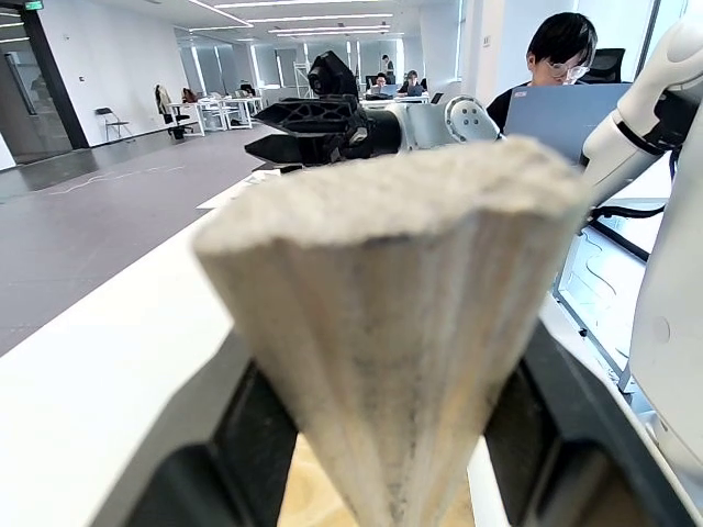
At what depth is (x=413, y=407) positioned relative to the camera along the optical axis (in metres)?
0.063

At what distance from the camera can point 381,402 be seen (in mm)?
63

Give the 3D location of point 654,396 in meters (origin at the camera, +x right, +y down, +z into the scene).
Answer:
(0.259, 0.106, 0.302)

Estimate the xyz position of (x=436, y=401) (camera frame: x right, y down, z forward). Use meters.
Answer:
(0.013, 0.023, 0.063)

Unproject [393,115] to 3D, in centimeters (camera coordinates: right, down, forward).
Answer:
(2.6, -18.6, 37.4)

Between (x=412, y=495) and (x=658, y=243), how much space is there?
348mm

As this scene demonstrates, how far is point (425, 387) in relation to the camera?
0.061m

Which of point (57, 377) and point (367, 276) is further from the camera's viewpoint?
point (57, 377)

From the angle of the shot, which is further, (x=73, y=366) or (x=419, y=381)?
(x=73, y=366)

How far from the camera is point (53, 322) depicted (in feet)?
1.514

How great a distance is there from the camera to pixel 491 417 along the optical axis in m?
0.071

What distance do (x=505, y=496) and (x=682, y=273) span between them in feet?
1.022

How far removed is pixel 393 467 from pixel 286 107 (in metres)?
0.329

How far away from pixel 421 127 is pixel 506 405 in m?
0.381

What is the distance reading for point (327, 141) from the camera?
0.336m

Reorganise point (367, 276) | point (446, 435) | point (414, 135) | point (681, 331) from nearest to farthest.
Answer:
point (367, 276), point (446, 435), point (681, 331), point (414, 135)

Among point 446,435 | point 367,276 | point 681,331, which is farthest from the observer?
point 681,331

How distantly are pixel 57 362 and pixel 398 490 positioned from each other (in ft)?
1.631

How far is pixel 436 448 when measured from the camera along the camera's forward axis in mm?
72

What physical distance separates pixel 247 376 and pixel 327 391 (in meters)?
0.015

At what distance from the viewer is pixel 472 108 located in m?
0.406

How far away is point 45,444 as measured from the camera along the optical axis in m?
0.304
